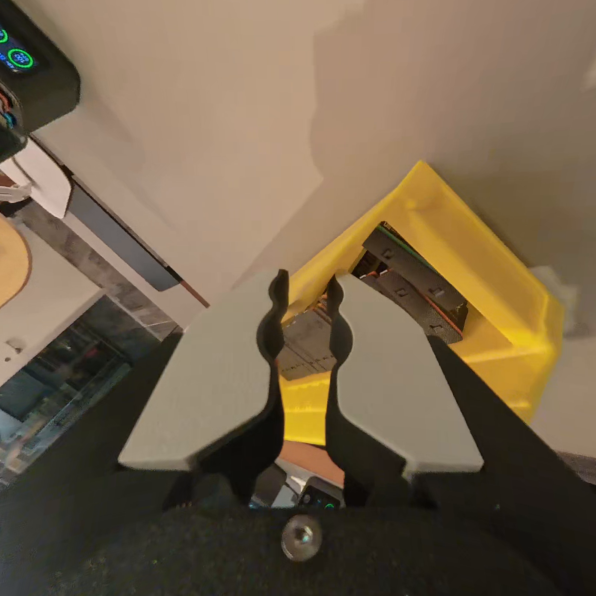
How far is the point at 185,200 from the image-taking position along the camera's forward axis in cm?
30.5

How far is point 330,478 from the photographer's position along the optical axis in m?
0.415

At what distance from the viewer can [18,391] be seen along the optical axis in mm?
4361

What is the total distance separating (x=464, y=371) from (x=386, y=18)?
0.449ft

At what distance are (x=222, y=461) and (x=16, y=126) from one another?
30.9 centimetres

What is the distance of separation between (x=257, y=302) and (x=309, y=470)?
1.327 ft

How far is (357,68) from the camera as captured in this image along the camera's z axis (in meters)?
0.153

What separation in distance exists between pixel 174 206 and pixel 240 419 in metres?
0.292

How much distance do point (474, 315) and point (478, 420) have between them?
0.128 m

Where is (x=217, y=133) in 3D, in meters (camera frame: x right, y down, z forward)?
(-0.051, -0.107, 0.227)

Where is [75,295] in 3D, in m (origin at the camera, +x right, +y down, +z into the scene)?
(-2.240, -0.021, 3.571)

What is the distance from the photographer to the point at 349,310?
0.103 metres

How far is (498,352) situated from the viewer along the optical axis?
0.158 m

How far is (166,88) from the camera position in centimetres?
22.2

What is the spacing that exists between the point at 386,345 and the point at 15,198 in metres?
0.528

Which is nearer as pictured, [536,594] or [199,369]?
[536,594]

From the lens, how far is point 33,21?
242mm

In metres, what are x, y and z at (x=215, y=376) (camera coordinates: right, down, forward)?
(-0.019, 0.018, 0.080)

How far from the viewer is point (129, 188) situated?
0.342 meters
